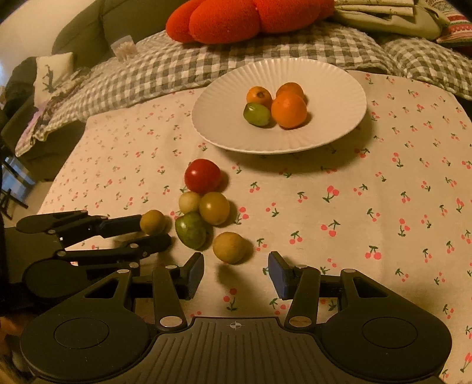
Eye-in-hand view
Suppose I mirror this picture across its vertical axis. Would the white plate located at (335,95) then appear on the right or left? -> Left
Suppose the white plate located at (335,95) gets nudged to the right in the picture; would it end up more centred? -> No
